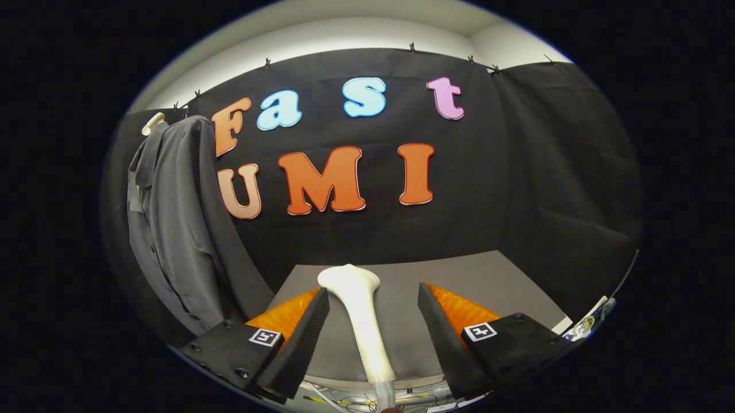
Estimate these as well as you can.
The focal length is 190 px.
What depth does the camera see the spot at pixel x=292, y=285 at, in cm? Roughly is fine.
36 cm
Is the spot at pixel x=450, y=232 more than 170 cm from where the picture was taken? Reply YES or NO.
NO
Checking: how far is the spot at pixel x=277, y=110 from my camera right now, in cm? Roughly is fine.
68 cm
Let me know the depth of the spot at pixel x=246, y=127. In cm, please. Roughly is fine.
67 cm
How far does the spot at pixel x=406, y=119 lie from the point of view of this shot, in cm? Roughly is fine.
78 cm
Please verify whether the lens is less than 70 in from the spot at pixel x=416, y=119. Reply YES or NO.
YES
